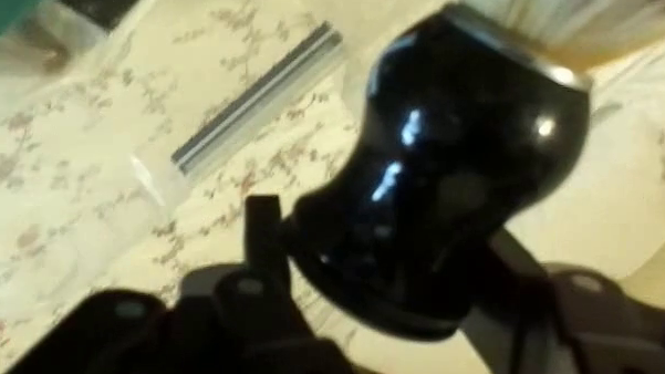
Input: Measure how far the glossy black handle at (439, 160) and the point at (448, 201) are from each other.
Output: 0.3 inches
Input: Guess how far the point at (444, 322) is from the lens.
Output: 5.9 inches
